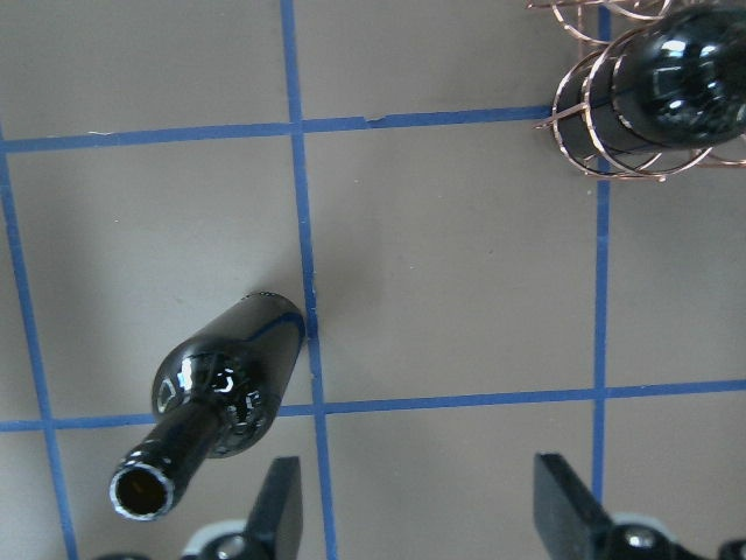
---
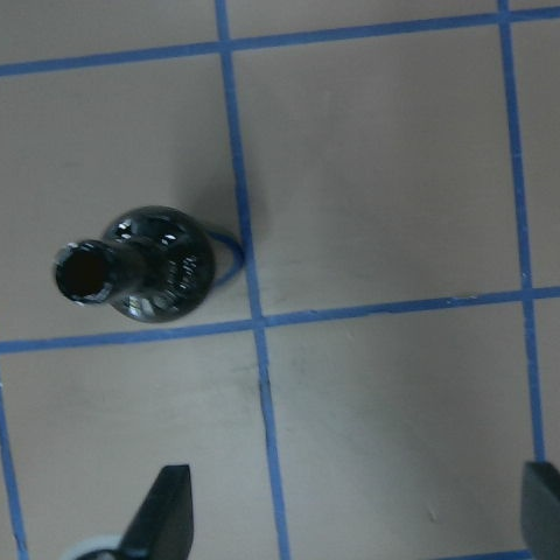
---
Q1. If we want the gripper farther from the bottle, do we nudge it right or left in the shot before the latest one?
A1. Right.

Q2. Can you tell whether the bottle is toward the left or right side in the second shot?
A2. Left.

